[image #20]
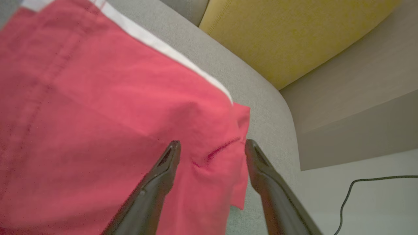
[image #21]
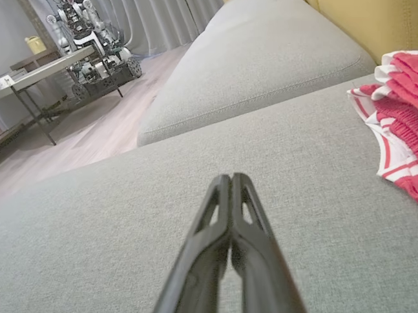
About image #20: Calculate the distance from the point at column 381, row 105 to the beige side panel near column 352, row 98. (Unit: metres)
approx 0.040 meters
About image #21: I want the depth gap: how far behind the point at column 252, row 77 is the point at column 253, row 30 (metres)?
The point at column 253, row 30 sits 0.276 meters further back.
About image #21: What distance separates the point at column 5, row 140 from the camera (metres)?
The camera is 2.723 meters from the point at column 5, row 140.
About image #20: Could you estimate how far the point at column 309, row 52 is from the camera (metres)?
Approximately 0.327 meters.
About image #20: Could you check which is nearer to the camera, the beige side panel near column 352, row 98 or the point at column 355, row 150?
The beige side panel near column 352, row 98 is the nearer one.
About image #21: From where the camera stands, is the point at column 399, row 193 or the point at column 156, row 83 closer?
The point at column 399, row 193 is closer to the camera.
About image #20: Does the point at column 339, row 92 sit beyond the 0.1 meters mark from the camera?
Yes.
